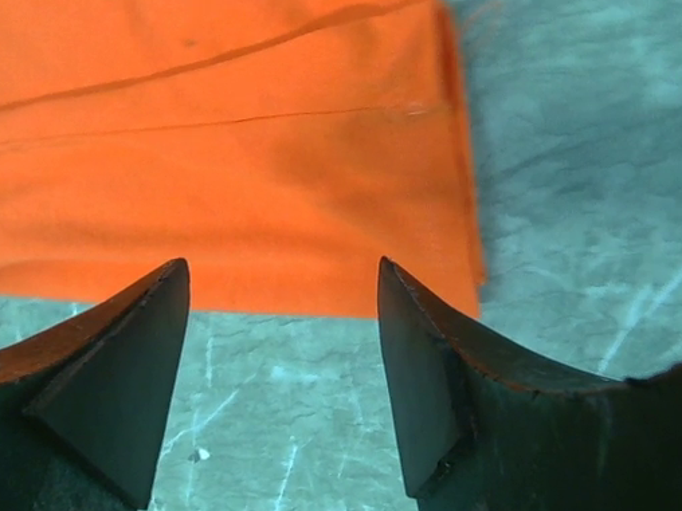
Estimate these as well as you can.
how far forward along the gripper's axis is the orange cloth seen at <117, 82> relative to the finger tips 8.8 centimeters
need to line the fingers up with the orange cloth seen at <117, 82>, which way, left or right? left
